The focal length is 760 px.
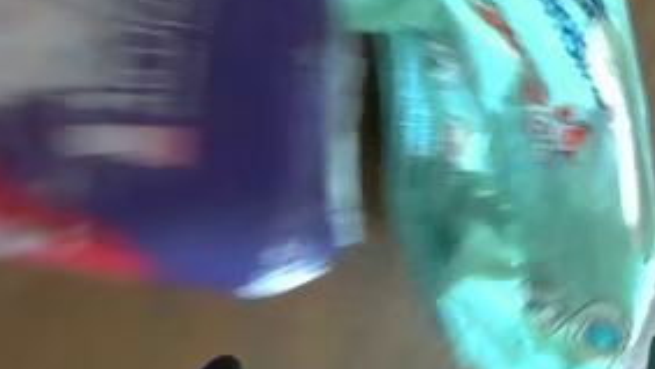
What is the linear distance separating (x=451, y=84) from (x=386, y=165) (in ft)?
0.137

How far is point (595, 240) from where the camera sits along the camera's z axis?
0.470 ft

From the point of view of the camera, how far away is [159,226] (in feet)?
0.456

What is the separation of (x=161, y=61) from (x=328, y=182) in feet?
0.124

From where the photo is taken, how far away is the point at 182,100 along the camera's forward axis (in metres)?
0.134

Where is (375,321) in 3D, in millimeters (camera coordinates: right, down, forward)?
(13, 35, 193)

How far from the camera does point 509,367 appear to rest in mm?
150

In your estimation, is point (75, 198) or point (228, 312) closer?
point (75, 198)

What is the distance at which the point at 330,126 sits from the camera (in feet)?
0.468

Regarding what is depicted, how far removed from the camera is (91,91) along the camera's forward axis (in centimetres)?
13.2

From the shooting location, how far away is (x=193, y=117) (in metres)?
0.135

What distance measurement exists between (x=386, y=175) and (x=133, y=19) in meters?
0.078

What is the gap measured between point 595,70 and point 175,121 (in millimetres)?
78

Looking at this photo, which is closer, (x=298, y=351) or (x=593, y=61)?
(x=593, y=61)

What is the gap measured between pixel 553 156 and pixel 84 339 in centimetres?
12.7

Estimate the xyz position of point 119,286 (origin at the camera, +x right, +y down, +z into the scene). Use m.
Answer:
(-0.051, 0.025, 0.198)

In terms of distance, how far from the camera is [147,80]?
132mm

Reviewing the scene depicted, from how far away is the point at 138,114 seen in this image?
13.3 cm

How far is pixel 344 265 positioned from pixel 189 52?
0.260ft

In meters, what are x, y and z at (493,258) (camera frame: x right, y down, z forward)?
(0.034, 0.015, 0.150)

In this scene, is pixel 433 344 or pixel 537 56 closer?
pixel 537 56
